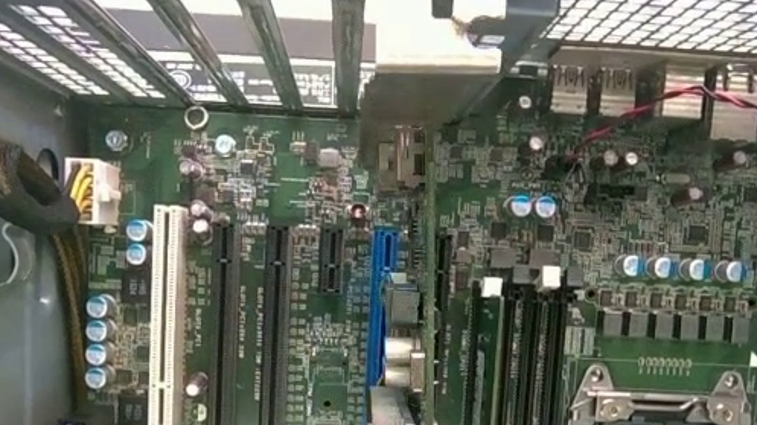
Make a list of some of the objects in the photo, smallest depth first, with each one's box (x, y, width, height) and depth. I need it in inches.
black RAM slot: [318, 227, 26, 67], 8.9 in
blue capacitor: [533, 195, 24, 26], 8.9 in
blue PCI slot: [367, 227, 34, 160], 9.0 in
black RAM slot: [434, 235, 20, 158], 9.1 in

